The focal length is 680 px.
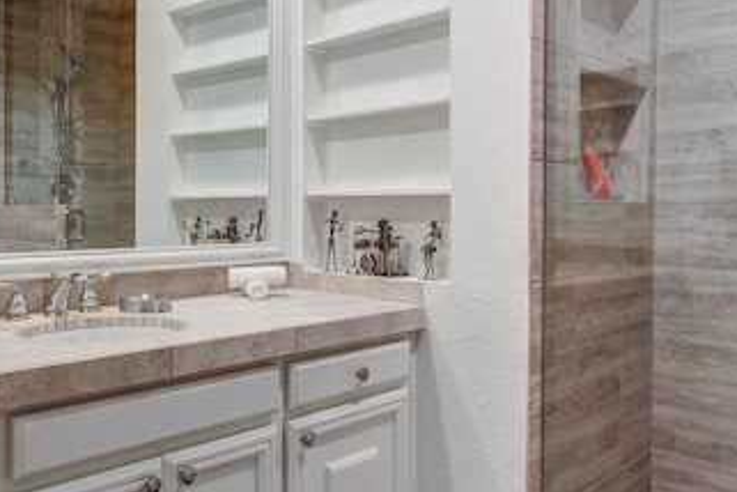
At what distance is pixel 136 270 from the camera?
2.02 m

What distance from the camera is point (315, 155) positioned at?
95.6 inches

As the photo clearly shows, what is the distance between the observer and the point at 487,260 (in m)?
1.98

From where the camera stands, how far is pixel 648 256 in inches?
104

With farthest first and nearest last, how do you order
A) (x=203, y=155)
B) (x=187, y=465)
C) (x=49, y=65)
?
(x=203, y=155), (x=49, y=65), (x=187, y=465)

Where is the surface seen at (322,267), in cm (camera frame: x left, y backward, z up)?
(18, -247, -8)

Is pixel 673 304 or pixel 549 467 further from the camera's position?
pixel 673 304

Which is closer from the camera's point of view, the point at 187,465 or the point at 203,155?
the point at 187,465

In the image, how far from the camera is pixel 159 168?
85.9 inches

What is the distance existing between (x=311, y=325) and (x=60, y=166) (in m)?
0.89

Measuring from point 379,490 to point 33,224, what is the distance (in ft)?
4.00

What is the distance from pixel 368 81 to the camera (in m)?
2.35

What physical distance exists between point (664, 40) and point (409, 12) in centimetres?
98

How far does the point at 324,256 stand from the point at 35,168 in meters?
1.06

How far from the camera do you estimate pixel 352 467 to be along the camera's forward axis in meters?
1.85

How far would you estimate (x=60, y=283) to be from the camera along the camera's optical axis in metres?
1.74

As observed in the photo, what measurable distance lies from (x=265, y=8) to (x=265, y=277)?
963 millimetres

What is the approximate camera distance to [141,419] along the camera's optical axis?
133 centimetres

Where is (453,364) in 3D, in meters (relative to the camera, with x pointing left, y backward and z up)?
(-0.22, -2.05, -0.33)

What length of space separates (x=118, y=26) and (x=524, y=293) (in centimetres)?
145

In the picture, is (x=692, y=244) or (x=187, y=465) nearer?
(x=187, y=465)

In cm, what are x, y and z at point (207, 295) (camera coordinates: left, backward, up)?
(54, -221, -16)

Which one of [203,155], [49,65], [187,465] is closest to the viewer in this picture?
[187,465]
